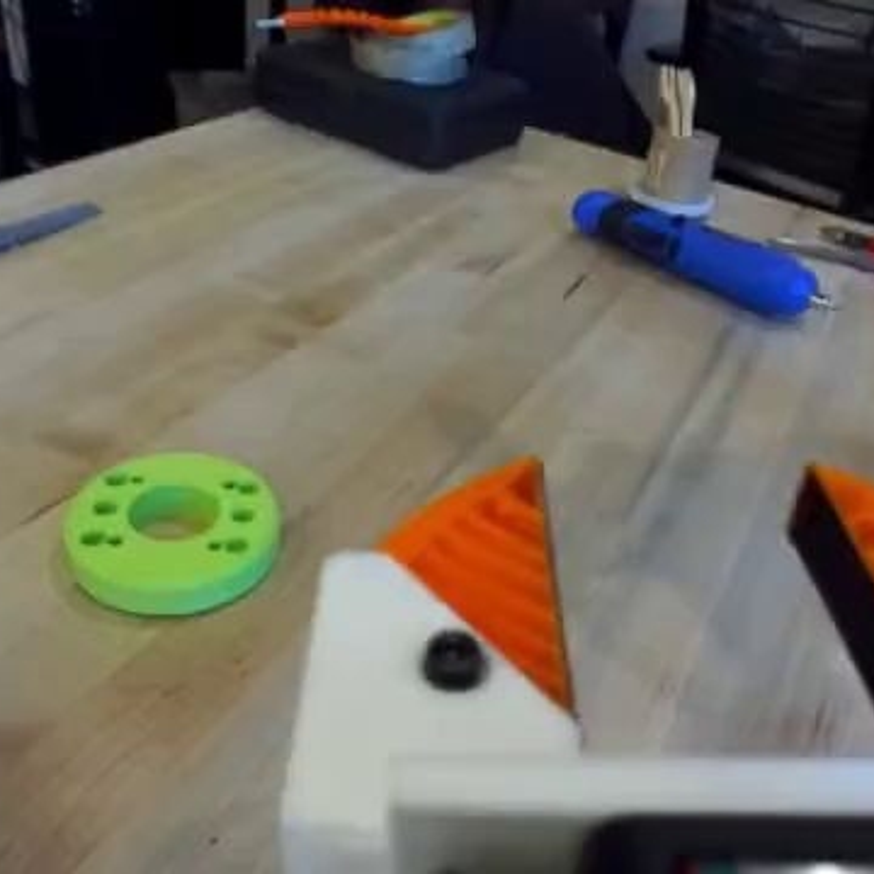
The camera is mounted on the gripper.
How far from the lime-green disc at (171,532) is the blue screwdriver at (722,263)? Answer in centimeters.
About 45.7 centimeters
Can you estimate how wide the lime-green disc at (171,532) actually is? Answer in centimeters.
About 8.6 centimeters
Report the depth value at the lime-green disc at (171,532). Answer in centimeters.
About 39.4 centimeters
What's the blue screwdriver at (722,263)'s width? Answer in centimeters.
About 4.3 centimeters
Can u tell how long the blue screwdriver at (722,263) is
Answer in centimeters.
About 20.7 centimeters
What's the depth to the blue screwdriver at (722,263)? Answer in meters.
About 0.662 meters
